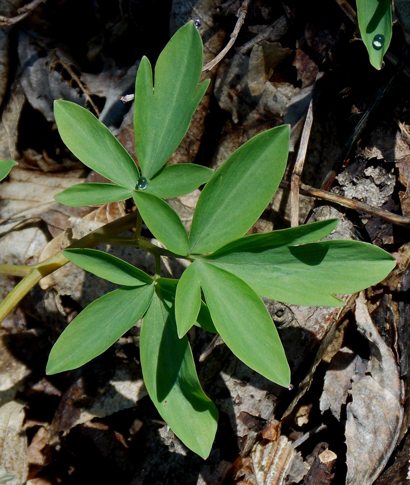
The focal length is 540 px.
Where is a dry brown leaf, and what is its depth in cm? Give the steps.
Position in the image: (340, 380)
Edge pixels: (322, 412), (352, 351)
Size in pixels = sqrt((352 - 322)^2 + (412 - 351)^2) = 68 px
True size: about 1.6 cm
Depth = focal length * true size / size in pixels = 540 * 1.6 / 68 = 12.7 cm
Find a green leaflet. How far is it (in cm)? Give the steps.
Position in the image: (307, 270)
Edge pixels: (205, 258), (389, 270)
Size in pixels = sqrt((389 - 205)^2 + (270 - 258)^2) = 184 px
True size: about 3.4 cm
Depth = focal length * true size / size in pixels = 540 * 3.4 / 184 = 10.0 cm
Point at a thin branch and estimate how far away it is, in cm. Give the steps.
Position in the image: (301, 157)
Edge pixels: (291, 226), (319, 72)
Size in pixels = sqrt((319 - 291)^2 + (226 - 72)^2) = 157 px
True size: about 3.8 cm
Depth = focal length * true size / size in pixels = 540 * 3.8 / 157 = 13.1 cm
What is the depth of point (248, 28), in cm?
14.3
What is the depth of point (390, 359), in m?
0.124
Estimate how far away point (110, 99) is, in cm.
16.0
